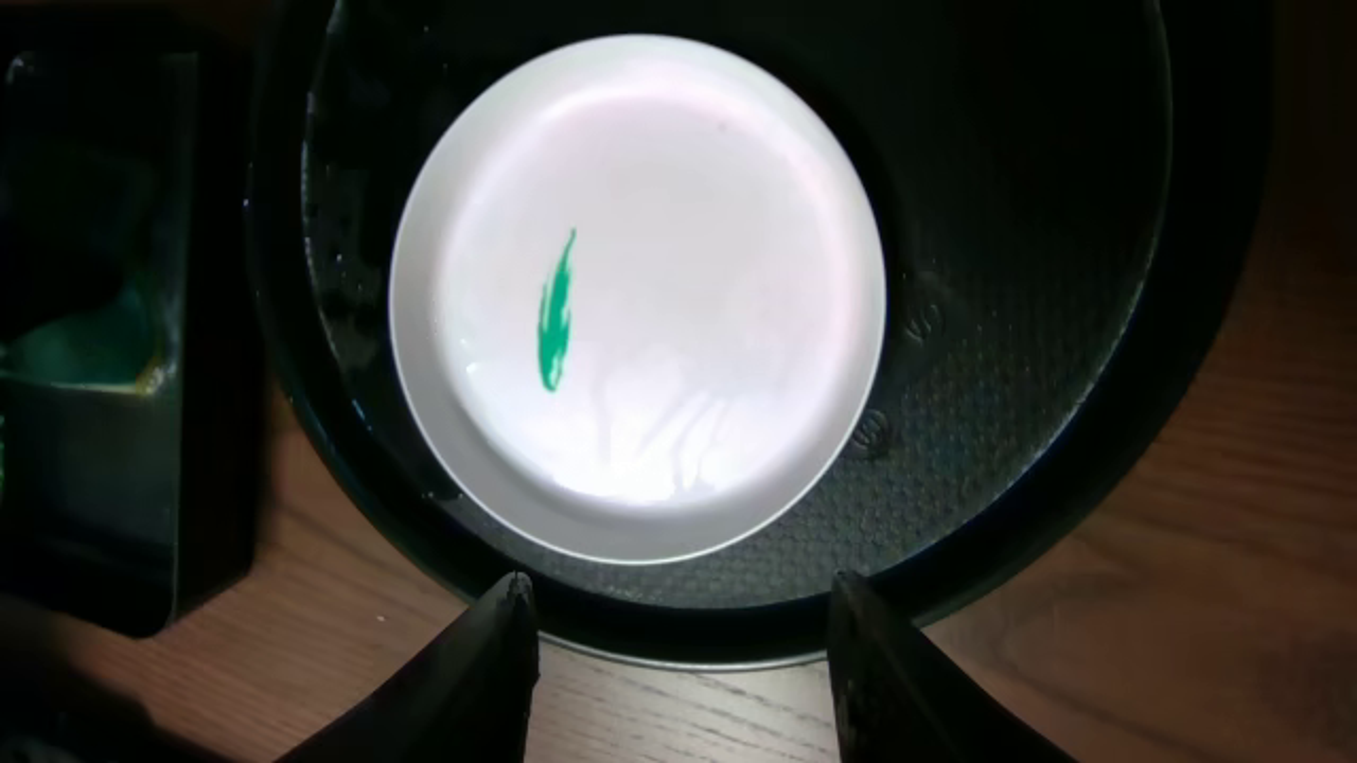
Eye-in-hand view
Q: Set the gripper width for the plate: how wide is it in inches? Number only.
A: 7.3
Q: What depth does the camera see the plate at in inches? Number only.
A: 10.2
